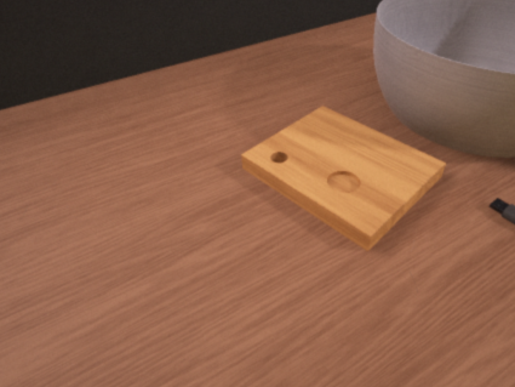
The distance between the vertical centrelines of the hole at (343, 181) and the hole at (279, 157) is 67 mm.
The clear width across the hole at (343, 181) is 29 mm.
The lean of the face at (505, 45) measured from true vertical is 21 degrees.
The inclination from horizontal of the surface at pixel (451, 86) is 87 degrees.
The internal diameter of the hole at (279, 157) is 17 mm.
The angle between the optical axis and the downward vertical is 46 degrees.
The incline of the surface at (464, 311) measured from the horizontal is 0 degrees.
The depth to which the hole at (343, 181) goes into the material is 5 mm.
